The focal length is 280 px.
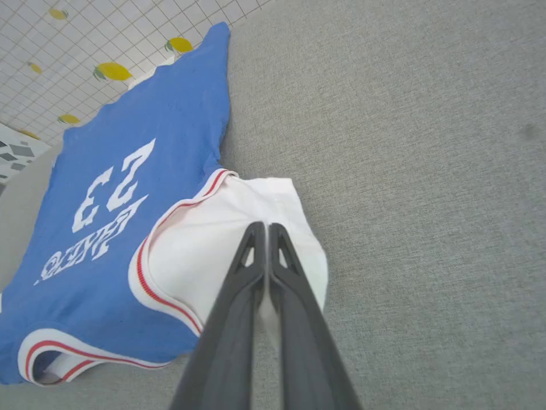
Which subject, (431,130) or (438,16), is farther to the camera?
(438,16)

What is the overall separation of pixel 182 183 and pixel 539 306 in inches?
9.86

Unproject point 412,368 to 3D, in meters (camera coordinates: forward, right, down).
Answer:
(0.159, 0.078, 0.091)

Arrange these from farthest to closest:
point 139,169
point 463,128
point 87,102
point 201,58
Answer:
point 87,102
point 201,58
point 139,169
point 463,128

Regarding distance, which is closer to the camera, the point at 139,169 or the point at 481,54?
the point at 481,54

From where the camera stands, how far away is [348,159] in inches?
8.42

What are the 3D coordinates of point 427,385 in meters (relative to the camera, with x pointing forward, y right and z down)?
(0.154, 0.084, 0.097)

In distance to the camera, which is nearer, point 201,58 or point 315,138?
point 315,138

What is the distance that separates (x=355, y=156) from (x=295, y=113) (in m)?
0.074

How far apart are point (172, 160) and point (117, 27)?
79.0cm

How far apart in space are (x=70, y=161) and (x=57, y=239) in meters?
0.161

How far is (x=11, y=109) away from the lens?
993 mm

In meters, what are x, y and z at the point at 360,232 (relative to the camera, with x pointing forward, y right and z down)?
(0.193, 0.059, 0.019)

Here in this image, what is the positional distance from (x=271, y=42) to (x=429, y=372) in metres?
0.328

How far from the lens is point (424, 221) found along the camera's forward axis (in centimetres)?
18.0

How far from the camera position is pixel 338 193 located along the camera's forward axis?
0.209 meters

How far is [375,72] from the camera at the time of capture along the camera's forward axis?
0.233 meters

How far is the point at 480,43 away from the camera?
20.7 centimetres

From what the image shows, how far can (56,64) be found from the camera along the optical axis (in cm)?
86.2

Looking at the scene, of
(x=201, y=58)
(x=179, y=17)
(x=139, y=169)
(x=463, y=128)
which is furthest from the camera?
(x=179, y=17)

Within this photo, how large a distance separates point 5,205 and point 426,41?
2.450 ft

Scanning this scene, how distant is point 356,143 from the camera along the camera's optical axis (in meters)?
0.215

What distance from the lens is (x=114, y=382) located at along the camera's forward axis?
0.250 meters
